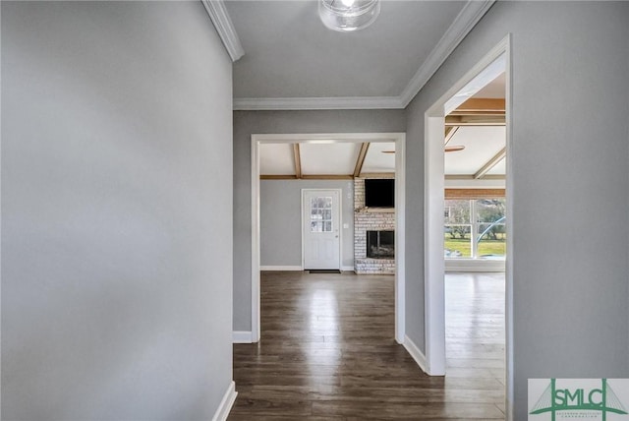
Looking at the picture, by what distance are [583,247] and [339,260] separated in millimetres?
6364

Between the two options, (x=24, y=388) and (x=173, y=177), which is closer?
(x=24, y=388)

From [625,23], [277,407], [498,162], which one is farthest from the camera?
[498,162]

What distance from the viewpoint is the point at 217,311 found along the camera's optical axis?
1832 mm

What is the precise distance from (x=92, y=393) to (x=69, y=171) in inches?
23.2

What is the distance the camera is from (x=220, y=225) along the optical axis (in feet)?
6.23

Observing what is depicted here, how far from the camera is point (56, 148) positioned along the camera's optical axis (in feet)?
2.26

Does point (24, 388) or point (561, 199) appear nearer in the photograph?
point (24, 388)

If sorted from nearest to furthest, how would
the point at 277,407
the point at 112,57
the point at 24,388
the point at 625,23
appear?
the point at 24,388
the point at 112,57
the point at 625,23
the point at 277,407

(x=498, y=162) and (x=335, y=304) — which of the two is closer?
(x=335, y=304)

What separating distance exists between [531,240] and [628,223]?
0.32m

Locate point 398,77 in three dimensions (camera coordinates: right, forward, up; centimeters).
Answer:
(73, 263, 116)

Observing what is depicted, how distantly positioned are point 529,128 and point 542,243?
0.51m

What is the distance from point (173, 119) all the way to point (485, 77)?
1772 mm

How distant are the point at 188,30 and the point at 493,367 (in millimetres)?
3313

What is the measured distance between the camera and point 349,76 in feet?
8.57

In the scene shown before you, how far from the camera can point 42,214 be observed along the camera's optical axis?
0.66 meters

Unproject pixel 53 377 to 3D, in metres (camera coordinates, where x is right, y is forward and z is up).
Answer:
(-0.59, 0.69, -0.38)

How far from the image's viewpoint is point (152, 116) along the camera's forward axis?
3.66 ft

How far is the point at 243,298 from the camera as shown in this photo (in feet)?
10.4

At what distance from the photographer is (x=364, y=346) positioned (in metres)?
3.03

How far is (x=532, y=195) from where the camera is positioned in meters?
1.35

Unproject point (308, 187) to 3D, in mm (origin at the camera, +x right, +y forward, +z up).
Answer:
(-158, 7516, 571)
